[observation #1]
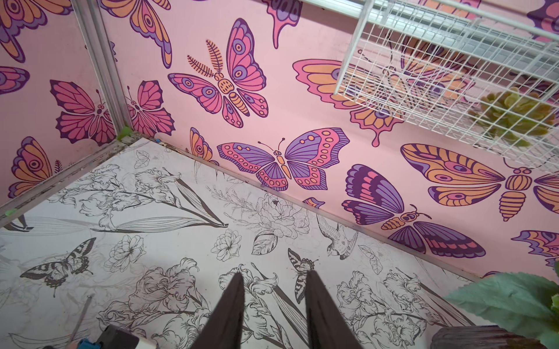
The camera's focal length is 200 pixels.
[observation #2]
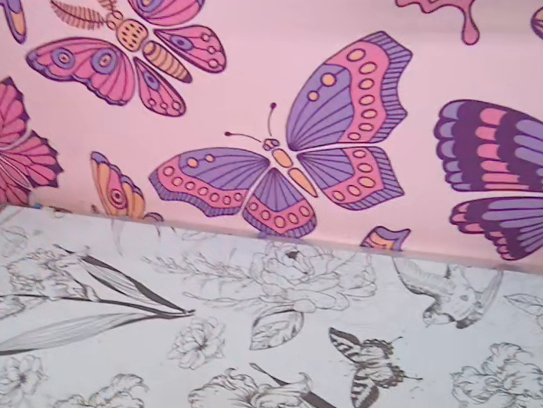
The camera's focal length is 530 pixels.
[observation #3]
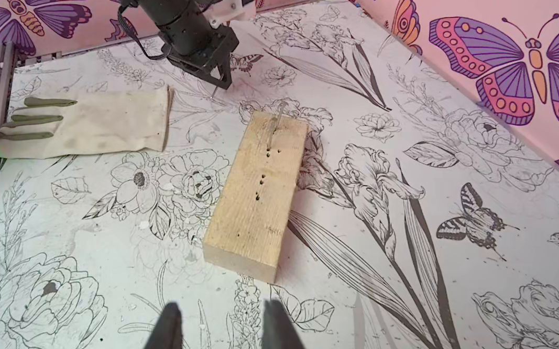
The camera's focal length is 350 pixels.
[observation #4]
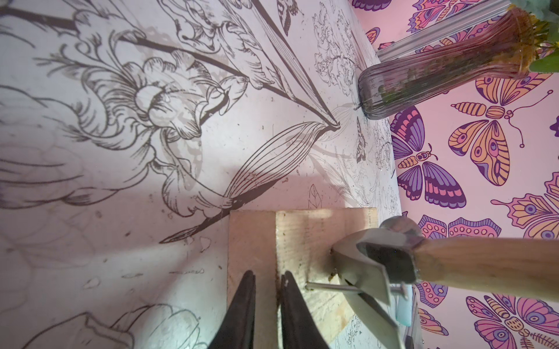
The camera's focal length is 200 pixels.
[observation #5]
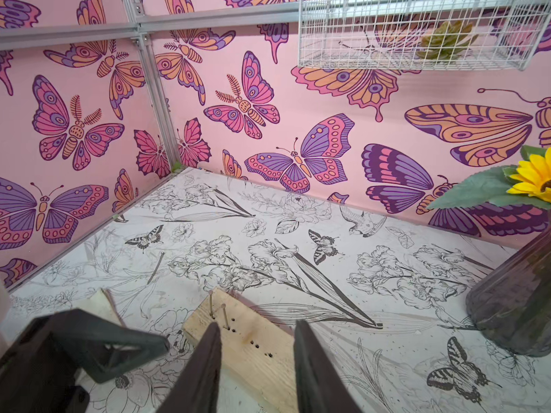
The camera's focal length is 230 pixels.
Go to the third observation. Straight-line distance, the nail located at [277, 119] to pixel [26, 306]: 36.1cm.
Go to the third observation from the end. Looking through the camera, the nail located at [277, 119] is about 49.5cm away.
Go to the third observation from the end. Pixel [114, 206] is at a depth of 43.2cm.
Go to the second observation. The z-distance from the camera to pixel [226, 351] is 49.5cm.
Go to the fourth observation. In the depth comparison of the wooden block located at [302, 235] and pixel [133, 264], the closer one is pixel [133, 264].
